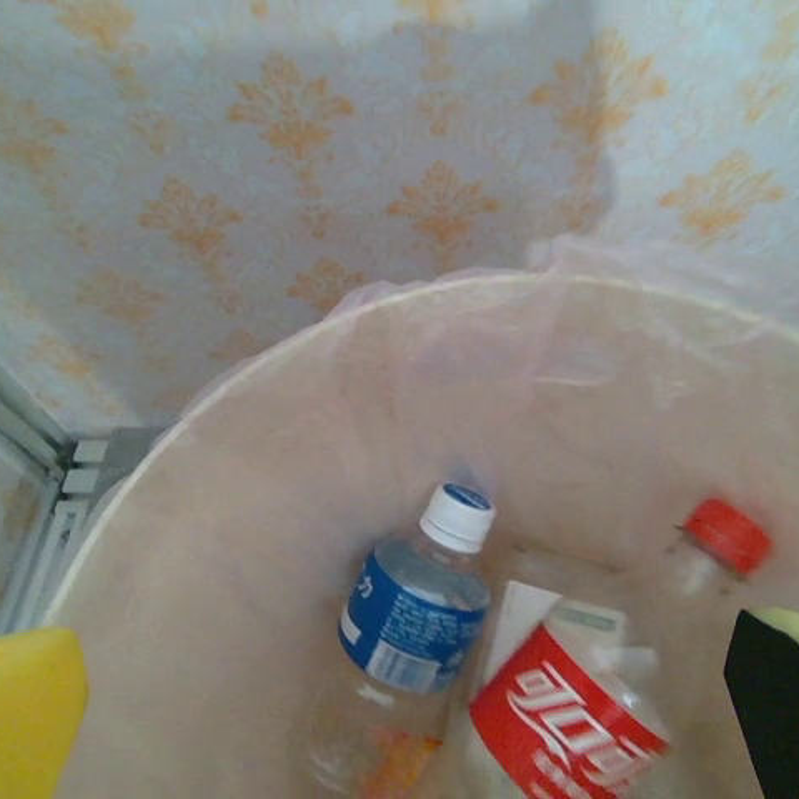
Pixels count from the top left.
In the image, the sideways direction away from the white cap located at <456, 520> for the gripper is left.
Measured along the camera's axes, the move that sends the white cap located at <456, 520> to where the white-capped bottle located at <411, 616> is comes to 2.0cm to the left, 4.1cm down and 0.9cm back.
